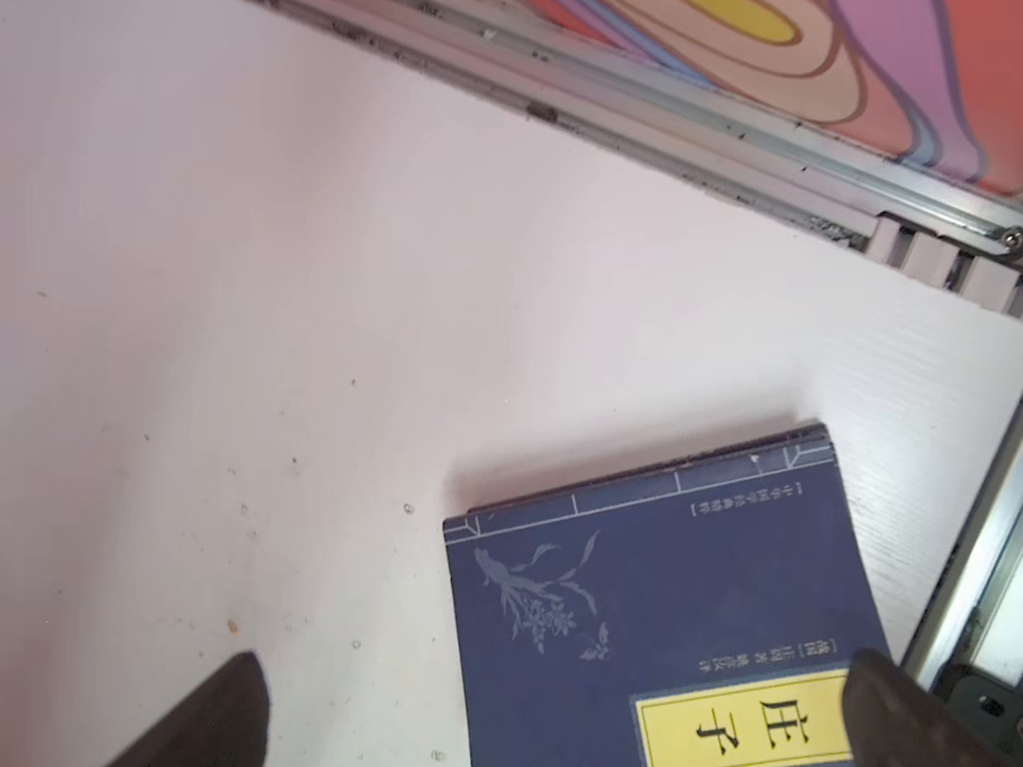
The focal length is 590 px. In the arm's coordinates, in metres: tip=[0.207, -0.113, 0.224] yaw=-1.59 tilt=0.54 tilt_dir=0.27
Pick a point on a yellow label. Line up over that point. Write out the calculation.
Yellow label: at (768, 725)
Where the gripper would land: (630, 483)
Offset right in the picture ≈ 0.060 m
Offset up in the picture ≈ -0.090 m
Picture right, in the arm's axes = (cos(yaw), sin(yaw)) = (cos(-1.59), sin(-1.59)) = (-0.019, -1.000)
Picture up, in the arm's axes = (-sin(yaw), cos(yaw)) = (1.000, -0.019)
Move = offset right × picture right + offset up × picture up = 0.060 × (-0.019, -1.000) + (-0.090) × (1.000, -0.019) = (-0.091, -0.058) m
New position = tip + move = (0.207, -0.113) + (-0.091, -0.058) = (0.116, -0.171) m
Distance to move = √((-0.091)² + (-0.058)²) = 0.108 m
Lined up before the move (within 0.02 m)? 0.108 ≥ 0.02, so no
